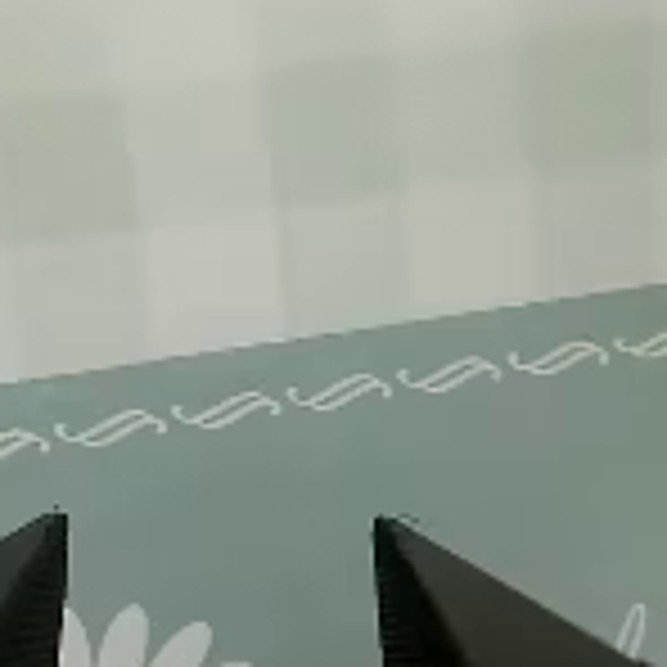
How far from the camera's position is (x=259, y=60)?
30.8 cm

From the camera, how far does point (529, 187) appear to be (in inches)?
13.10

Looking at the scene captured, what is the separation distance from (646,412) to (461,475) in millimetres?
63

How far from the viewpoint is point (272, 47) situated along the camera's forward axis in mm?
309

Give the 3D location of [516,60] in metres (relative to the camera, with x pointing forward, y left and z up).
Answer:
(0.325, -0.053, 0.079)

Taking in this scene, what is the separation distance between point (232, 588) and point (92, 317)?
0.09m

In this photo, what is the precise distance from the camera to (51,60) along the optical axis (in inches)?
11.64

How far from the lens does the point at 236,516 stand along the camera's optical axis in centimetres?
32.7

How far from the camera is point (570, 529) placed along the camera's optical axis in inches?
13.89

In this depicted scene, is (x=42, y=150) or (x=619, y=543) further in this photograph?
(x=619, y=543)

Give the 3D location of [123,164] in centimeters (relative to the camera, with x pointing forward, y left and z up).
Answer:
(30.4, 5.9, 4.8)

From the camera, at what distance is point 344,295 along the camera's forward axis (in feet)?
1.07

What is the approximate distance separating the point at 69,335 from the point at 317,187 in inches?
3.30

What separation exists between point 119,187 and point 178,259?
26 mm

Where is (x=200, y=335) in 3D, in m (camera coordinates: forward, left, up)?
(0.317, 0.039, -0.001)

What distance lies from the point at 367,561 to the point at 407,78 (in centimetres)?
14.6

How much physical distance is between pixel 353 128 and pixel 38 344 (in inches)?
4.35

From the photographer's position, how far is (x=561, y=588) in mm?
355

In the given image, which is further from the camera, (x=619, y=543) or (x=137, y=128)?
(x=619, y=543)

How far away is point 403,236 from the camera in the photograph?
1.071 feet

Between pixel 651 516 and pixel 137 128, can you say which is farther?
pixel 651 516
